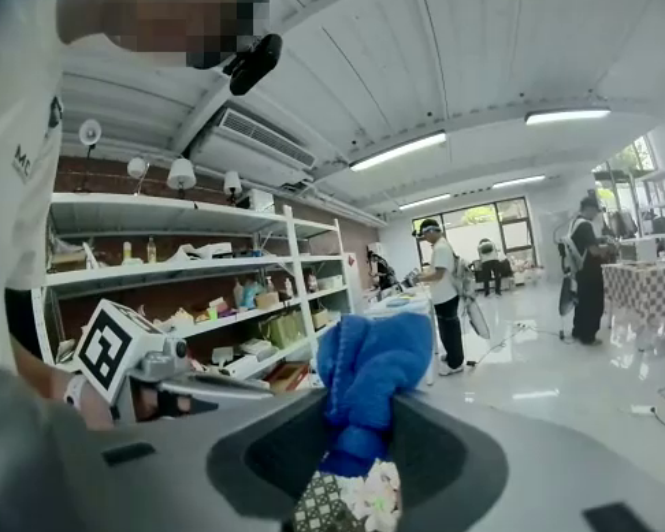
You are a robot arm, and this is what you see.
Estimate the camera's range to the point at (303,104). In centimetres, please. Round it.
About 187 centimetres.
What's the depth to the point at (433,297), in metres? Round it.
About 1.82 metres.
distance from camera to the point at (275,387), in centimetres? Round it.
About 169 centimetres.
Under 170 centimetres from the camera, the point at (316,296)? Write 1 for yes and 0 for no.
0
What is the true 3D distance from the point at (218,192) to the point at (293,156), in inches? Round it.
About 38 inches.
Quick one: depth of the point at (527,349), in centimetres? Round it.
About 157 centimetres.
